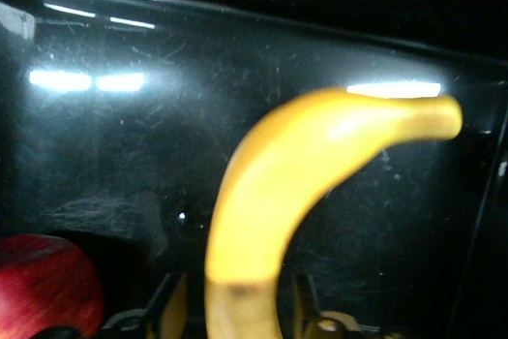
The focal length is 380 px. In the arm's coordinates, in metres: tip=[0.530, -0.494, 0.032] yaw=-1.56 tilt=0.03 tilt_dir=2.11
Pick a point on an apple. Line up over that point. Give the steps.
Apple: at (15, 287)
Going straight down, the gripper lands at: (237, 306)
Error right in the image ~ -0.083 m
Error up in the image ~ 0.019 m
Image right, in the arm's axes = (cos(yaw), sin(yaw)) = (cos(-1.56), sin(-1.56)) = (0.011, -1.000)
Image up, in the arm's axes = (-sin(yaw), cos(yaw)) = (1.000, 0.011)
Move = error right * image right + error up * image up = -0.083 * (0.011, -1.000) + 0.019 * (1.000, 0.011) = (0.018, 0.083) m
New position = tip + move = (0.530, -0.494) + (0.018, 0.083) = (0.548, -0.411) m
Distance to move = sqrt(0.018**2 + 0.083**2) = 0.085 m
Lined up to begin with (within 0.02 m)? 0.085 >= 0.02, so no
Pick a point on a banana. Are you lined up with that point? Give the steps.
Banana: at (277, 191)
Going straight down, the gripper lands at: (237, 306)
Error right in the image ~ 0.018 m
Error up in the image ~ 0.054 m
Image right, in the arm's axes = (cos(yaw), sin(yaw)) = (cos(-1.56), sin(-1.56)) = (0.011, -1.000)
Image up, in the arm's axes = (-sin(yaw), cos(yaw)) = (1.000, 0.011)
Move = error right * image right + error up * image up = 0.018 * (0.011, -1.000) + 0.054 * (1.000, 0.011) = (0.054, -0.017) m
New position = tip + move = (0.530, -0.494) + (0.054, -0.017) = (0.584, -0.511) m
Distance to move = sqrt(0.054**2 + (-0.017)**2) = 0.057 m
Lined up (within 0.02 m)? 0.057 >= 0.02, so no
